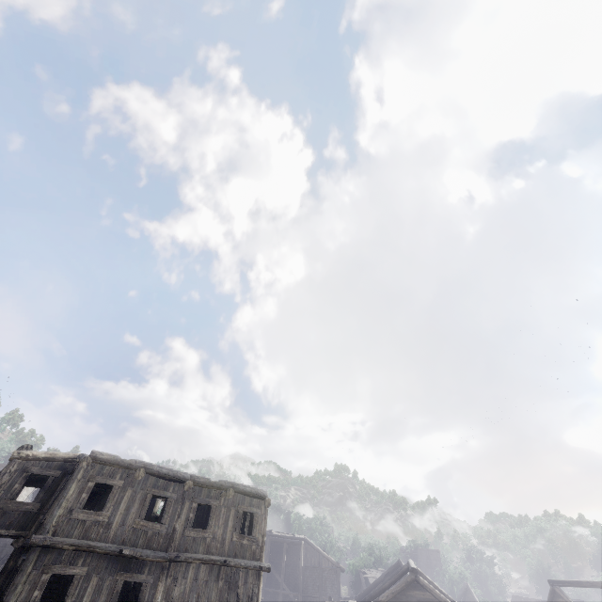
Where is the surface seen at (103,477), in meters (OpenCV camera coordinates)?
(-8.09, 7.24, 12.35)

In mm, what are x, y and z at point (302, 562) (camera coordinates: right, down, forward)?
(186, 34444, 39719)

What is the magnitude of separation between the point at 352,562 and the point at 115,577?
161 feet

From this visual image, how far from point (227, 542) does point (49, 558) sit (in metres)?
6.71

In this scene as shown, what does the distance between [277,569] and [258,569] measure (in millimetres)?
36070

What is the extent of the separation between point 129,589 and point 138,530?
16.2ft

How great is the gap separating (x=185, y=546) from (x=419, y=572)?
19.0 m

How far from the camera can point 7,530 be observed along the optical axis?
11.6 metres

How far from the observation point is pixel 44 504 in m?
12.4

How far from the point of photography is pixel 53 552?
34.3 feet

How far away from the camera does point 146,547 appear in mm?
12078

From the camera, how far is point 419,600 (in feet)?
59.2

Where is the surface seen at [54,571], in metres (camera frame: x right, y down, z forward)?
(-8.38, 9.18, 10.22)

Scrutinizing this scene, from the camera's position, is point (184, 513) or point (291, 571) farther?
point (291, 571)

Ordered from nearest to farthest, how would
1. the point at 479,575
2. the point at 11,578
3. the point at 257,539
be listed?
1. the point at 11,578
2. the point at 257,539
3. the point at 479,575

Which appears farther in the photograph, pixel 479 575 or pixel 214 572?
pixel 479 575

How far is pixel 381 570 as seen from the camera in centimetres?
4197

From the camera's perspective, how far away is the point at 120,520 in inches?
473

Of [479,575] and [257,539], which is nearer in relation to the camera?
[257,539]

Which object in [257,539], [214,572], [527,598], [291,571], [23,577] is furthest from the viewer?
[527,598]

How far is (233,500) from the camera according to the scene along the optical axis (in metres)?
14.9

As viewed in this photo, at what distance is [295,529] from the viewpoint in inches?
3059

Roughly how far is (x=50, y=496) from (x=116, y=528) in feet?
11.4
